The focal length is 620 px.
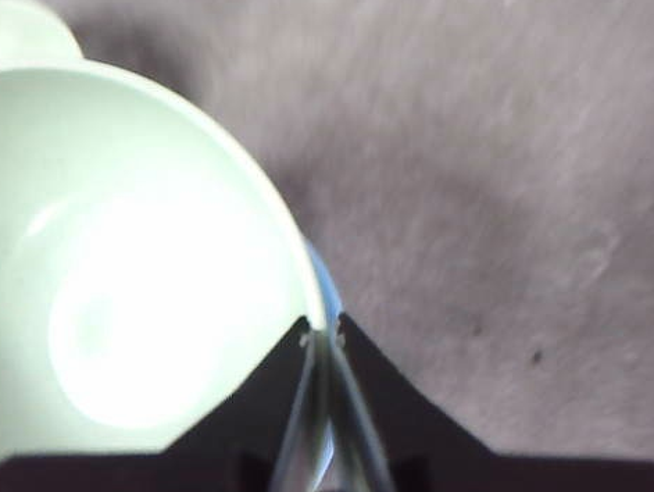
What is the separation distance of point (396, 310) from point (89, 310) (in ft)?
0.406

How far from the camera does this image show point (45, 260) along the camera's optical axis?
0.183m

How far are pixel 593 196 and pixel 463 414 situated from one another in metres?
0.102

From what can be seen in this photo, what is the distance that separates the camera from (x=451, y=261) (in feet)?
0.853

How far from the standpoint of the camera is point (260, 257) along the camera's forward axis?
0.166 metres

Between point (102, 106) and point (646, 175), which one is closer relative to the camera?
point (102, 106)

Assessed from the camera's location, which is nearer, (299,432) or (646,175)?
(299,432)

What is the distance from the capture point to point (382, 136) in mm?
281

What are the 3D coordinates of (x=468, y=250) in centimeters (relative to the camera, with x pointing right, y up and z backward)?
(5.9, -0.2, -25.9)

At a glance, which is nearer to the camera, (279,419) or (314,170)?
(279,419)

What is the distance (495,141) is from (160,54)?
0.173m

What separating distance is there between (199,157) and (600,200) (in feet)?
0.555

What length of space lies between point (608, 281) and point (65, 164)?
198mm

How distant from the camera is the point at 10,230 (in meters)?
0.178

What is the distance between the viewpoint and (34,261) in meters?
0.182

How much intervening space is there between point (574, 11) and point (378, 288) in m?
0.152

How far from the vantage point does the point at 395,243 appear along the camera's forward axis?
267 millimetres

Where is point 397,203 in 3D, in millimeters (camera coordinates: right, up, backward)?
(31, 18, -271)

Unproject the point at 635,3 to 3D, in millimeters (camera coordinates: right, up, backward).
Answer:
(135, 107, -272)

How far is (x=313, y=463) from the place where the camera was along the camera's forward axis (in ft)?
0.385

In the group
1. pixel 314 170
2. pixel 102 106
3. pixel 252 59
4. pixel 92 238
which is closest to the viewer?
pixel 102 106

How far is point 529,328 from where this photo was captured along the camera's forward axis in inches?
9.72

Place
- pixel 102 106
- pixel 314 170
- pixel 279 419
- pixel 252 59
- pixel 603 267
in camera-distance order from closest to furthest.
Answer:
pixel 279 419 < pixel 102 106 < pixel 603 267 < pixel 314 170 < pixel 252 59
